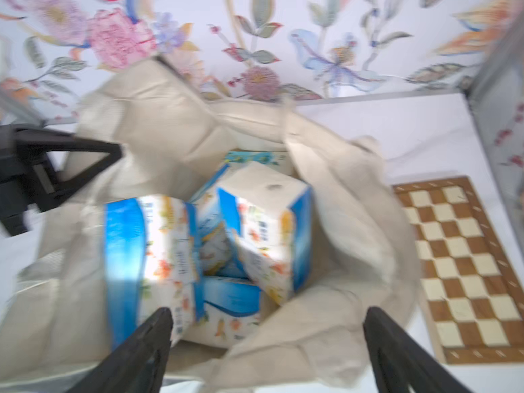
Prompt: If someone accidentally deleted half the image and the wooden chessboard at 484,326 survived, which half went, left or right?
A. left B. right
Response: A.

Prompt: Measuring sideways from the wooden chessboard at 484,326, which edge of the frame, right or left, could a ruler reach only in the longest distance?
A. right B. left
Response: B.

